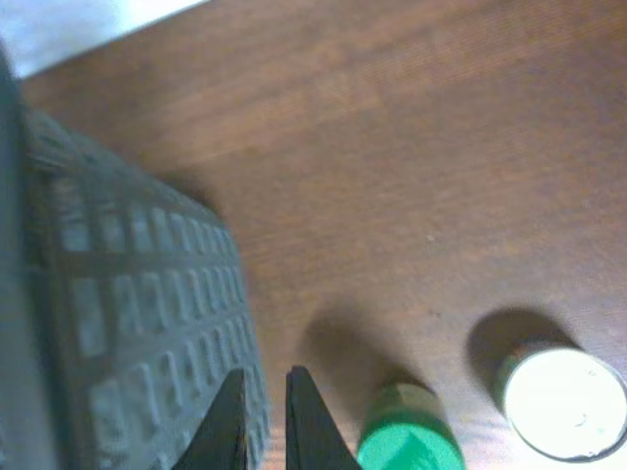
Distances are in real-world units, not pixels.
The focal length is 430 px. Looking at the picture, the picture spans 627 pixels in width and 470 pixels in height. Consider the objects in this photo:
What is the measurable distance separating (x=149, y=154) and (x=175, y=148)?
28 mm

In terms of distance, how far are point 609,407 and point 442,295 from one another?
0.121m

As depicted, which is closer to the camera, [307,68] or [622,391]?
[622,391]

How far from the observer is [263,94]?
0.370m

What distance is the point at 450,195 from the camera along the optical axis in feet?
1.118

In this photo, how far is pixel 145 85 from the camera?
392 mm

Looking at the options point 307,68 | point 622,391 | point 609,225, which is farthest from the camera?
point 307,68

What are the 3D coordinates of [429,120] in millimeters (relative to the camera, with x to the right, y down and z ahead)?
(91, -91, 345)

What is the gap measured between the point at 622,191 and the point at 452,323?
0.494 ft

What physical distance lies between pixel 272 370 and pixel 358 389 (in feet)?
0.240

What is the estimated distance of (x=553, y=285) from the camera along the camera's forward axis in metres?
0.326

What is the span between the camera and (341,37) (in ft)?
1.179

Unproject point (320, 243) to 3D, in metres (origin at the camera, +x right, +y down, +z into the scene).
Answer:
(0.005, 0.007, 0.357)

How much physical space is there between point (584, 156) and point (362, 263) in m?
0.178

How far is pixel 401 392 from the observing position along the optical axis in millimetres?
319

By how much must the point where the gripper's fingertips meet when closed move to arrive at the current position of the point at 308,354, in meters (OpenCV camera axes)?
(0.005, 0.065, 0.262)

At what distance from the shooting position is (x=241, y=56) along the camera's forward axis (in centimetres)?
37.5

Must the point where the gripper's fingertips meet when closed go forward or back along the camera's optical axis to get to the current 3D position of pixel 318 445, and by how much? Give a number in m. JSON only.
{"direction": "back", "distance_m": 0.032}

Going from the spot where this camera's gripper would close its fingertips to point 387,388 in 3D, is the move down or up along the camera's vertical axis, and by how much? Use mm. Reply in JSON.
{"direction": "down", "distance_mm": 86}

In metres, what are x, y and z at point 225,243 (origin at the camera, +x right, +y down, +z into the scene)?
(-0.073, 0.007, 0.343)

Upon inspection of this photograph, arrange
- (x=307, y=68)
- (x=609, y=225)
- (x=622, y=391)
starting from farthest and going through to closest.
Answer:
(x=307, y=68), (x=609, y=225), (x=622, y=391)

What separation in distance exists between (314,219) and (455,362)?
0.512ft

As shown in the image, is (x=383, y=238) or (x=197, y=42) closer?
(x=383, y=238)

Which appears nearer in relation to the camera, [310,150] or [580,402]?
[580,402]

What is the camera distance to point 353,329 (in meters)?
0.350

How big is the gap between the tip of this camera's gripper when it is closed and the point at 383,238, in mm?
264

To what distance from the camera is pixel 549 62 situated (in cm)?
33.1
